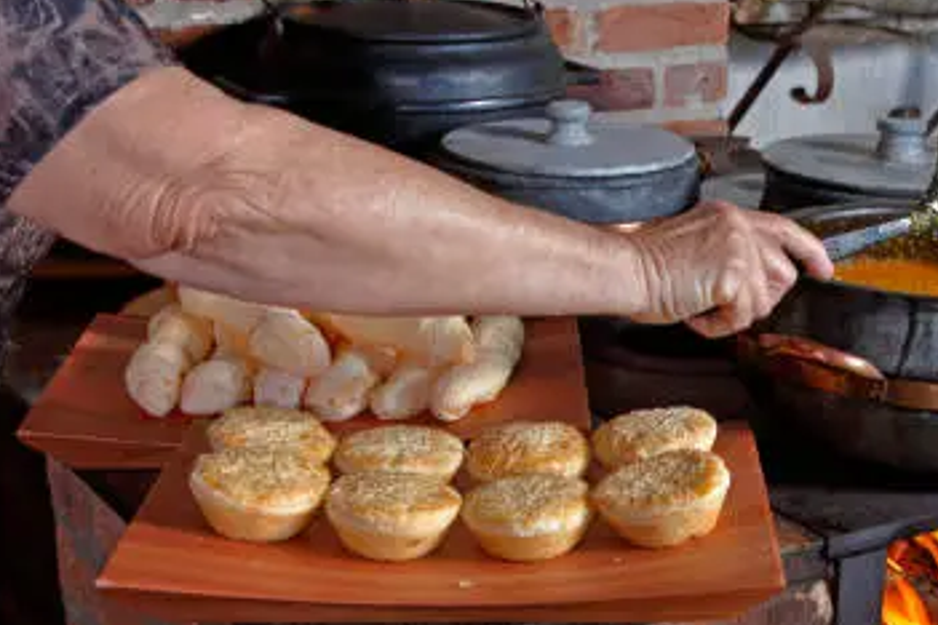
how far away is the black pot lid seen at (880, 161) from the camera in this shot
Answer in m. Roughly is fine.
Around 2.37m.
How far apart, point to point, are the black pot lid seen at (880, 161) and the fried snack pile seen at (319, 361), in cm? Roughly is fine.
Around 55cm.
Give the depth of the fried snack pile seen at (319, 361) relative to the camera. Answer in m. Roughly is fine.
Around 2.11m.
